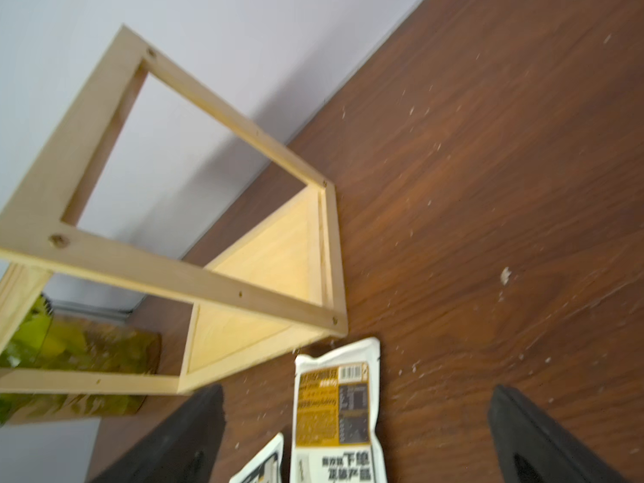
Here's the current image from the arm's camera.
- depth at the surface at (x=450, y=397): 7.5 in.
- sensor-to-surface at (x=452, y=120) distance: 10.3 in.
- lens-to-surface at (x=106, y=68) distance: 8.2 in.
- camera depth of the surface at (x=481, y=444): 6.6 in.
- depth to the surface at (x=9, y=223): 5.7 in.
- nearer of the surface at (x=331, y=38) and the surface at (x=135, y=35): The surface at (x=135, y=35).
